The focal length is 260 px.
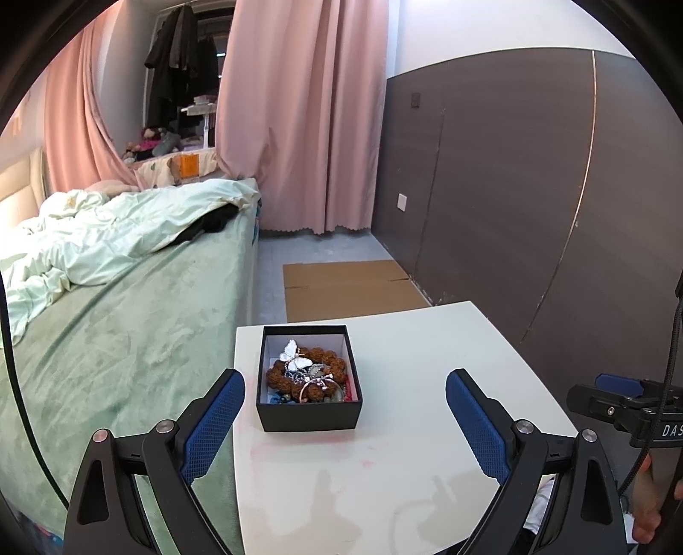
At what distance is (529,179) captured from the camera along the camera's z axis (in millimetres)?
611

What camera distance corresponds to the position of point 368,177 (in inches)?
64.59

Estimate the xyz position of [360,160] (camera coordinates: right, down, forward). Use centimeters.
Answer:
(11.2, -88.2, 153.8)

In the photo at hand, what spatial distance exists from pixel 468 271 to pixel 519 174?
0.449m

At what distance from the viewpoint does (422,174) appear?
1.197 m

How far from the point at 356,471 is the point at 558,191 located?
0.819m

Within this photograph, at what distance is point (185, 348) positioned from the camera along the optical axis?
1.135ft

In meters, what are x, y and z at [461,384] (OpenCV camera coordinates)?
(0.047, 0.035, 0.093)

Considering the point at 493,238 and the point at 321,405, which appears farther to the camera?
the point at 493,238

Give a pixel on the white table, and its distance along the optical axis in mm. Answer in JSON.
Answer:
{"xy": [406, 461], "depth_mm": 242}

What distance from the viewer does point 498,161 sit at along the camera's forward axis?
0.718 m

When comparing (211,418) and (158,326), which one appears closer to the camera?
(211,418)

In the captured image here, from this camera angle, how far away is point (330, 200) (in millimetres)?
1655

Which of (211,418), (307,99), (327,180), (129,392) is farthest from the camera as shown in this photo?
(327,180)

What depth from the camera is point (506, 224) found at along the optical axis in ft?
2.444

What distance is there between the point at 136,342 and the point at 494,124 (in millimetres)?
1183

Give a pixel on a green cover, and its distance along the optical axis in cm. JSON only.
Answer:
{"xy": [128, 342], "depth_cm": 32.8}

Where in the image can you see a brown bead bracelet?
(325, 357)

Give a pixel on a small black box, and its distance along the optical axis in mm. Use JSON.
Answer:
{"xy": [308, 416], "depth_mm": 247}

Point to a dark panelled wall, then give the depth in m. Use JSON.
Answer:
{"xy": [512, 192], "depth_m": 0.692}

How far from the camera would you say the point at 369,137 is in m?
1.475

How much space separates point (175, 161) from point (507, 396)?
1947mm
